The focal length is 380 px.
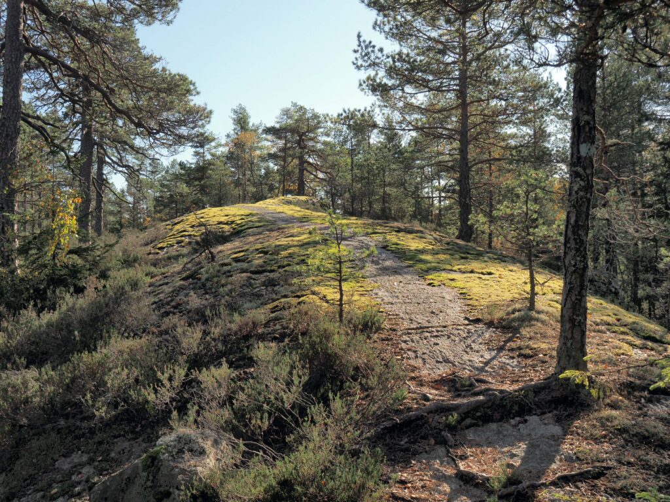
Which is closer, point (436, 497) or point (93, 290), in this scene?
point (436, 497)

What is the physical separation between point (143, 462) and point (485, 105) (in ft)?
55.7

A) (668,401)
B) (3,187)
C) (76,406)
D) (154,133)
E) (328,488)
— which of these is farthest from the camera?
(154,133)

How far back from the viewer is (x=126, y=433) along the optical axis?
183 inches

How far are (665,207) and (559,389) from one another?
1405 centimetres

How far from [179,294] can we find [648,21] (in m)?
8.48

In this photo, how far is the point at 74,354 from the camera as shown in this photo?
19.3 ft

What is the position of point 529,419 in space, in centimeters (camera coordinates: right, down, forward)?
(209, 181, 407)

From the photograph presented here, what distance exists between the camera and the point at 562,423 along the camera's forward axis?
3.90 meters

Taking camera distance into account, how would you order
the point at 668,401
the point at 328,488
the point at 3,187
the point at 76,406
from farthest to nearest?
the point at 3,187 → the point at 76,406 → the point at 668,401 → the point at 328,488

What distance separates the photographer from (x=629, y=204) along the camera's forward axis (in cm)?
501

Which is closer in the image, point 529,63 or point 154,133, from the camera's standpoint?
point 529,63

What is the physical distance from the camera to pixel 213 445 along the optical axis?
148 inches

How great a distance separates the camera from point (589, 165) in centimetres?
424

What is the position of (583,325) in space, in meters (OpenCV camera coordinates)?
(2.87, 0.86, 4.39)

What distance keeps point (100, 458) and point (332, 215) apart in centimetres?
443

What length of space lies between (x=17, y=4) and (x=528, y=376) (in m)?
13.0

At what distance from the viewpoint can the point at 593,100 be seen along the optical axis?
13.5ft

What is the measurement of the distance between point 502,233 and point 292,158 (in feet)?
79.9

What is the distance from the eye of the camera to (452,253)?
460 inches

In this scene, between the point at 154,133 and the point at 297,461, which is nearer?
the point at 297,461

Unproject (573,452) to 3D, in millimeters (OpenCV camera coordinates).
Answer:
(2178, 1844, 3465)

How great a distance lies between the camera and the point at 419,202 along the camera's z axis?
84.3 feet
